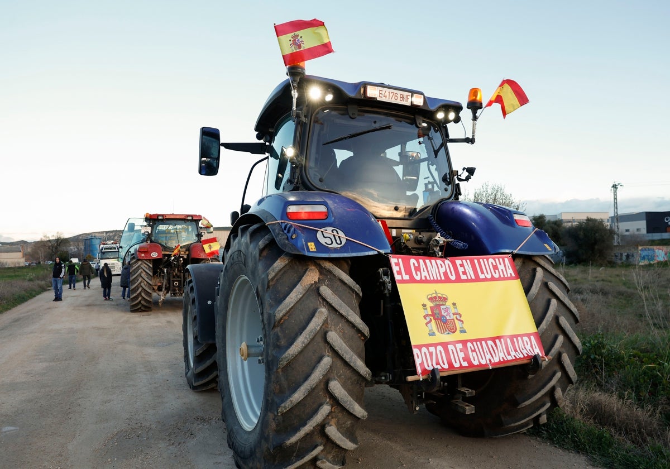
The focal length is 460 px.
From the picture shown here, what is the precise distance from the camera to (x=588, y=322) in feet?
23.9

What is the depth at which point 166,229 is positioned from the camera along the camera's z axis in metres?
14.1

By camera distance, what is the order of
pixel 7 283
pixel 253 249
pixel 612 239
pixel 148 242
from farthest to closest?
1. pixel 612 239
2. pixel 7 283
3. pixel 148 242
4. pixel 253 249

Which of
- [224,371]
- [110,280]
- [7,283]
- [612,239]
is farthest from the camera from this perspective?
[612,239]

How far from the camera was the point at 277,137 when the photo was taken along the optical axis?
4059 millimetres

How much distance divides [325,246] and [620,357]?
13.2 ft

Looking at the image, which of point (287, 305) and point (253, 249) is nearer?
point (287, 305)

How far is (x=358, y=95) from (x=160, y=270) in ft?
37.9

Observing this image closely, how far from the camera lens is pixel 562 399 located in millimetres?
3096

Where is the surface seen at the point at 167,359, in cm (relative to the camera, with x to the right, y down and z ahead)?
(-246, 184, 670)

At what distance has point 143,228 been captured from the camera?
13938 mm

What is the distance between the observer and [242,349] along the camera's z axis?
3.00 m

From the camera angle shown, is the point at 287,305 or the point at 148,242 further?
the point at 148,242

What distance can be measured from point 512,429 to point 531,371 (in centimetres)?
61

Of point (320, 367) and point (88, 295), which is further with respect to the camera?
point (88, 295)

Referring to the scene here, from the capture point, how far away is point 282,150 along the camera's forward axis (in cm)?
382

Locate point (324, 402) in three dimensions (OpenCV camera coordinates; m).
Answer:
(-0.05, 0.84, 2.29)

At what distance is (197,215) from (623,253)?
32472mm

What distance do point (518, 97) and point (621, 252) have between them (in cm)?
3710

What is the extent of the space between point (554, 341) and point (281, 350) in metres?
1.85

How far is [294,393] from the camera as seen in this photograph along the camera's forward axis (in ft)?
7.40

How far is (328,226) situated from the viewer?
259 centimetres

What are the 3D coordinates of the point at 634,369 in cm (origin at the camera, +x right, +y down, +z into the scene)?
(294, 133, 448)
